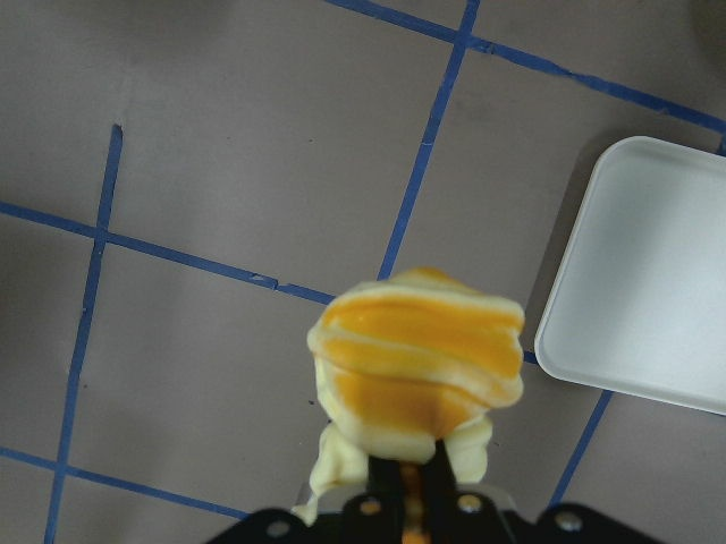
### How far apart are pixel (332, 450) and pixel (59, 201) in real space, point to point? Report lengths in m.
0.406

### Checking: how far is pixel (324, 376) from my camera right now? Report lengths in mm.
152

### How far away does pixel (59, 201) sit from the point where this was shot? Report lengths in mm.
446

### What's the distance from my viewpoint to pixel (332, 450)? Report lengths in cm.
14.7

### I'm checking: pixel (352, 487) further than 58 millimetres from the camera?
yes

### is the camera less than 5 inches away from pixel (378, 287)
no

